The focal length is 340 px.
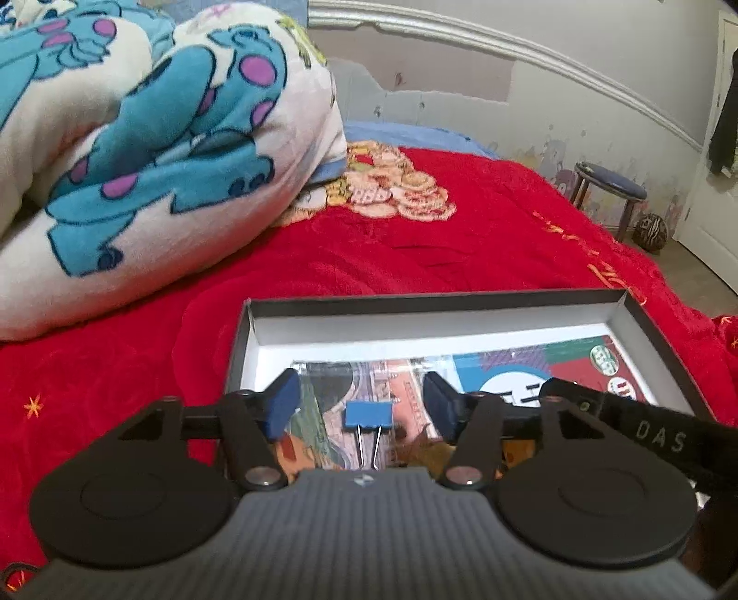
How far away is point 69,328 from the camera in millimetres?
215

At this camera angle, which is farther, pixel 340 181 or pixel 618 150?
pixel 618 150

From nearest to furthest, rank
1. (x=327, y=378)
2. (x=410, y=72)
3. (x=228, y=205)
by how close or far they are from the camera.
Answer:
1. (x=327, y=378)
2. (x=228, y=205)
3. (x=410, y=72)

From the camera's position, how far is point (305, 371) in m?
0.209

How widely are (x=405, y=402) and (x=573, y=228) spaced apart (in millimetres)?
395

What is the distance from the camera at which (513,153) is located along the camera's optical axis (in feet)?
3.891

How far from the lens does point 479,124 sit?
108.2 centimetres

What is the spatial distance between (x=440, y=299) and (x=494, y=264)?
5.04 inches

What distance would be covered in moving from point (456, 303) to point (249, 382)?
0.478 feet

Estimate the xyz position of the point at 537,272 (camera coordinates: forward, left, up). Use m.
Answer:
(0.320, -0.177, 0.022)

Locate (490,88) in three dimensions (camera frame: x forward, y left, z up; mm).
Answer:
(1002, -445, 726)

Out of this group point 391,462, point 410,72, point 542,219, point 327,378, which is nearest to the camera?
point 391,462

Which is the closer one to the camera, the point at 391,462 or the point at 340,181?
the point at 391,462

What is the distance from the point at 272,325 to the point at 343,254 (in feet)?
0.418

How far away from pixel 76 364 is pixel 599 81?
1.824 meters

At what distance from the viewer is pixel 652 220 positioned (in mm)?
1543

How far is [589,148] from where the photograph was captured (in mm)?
1248

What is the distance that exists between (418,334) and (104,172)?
0.281 meters

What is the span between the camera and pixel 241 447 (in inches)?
2.78

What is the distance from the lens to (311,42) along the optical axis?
0.332 metres

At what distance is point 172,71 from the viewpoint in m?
0.204

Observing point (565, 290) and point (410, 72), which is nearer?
point (565, 290)

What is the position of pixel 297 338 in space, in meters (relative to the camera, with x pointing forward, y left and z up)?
(0.222, 0.044, -0.029)
